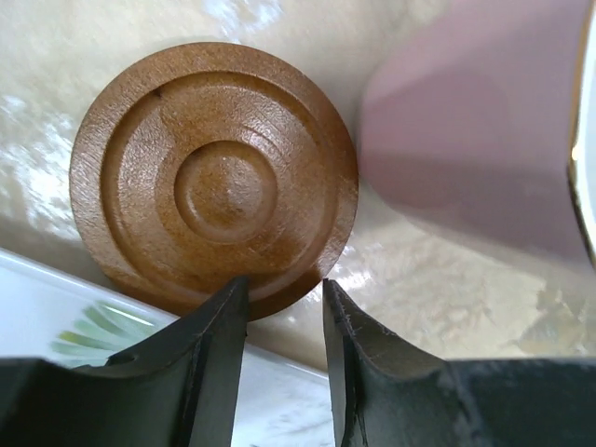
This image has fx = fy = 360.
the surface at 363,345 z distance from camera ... 8.1 cm
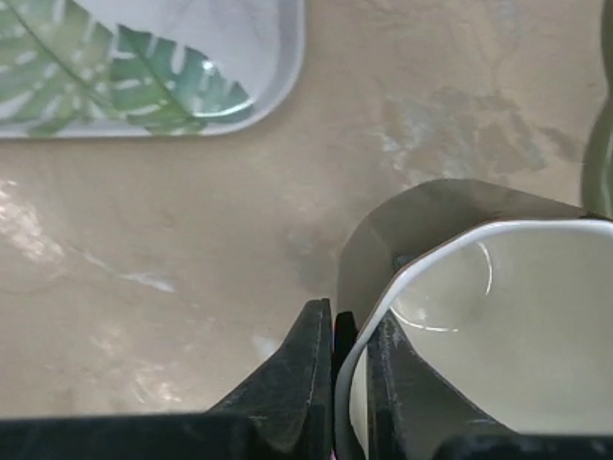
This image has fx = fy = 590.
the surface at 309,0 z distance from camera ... 29.6 cm
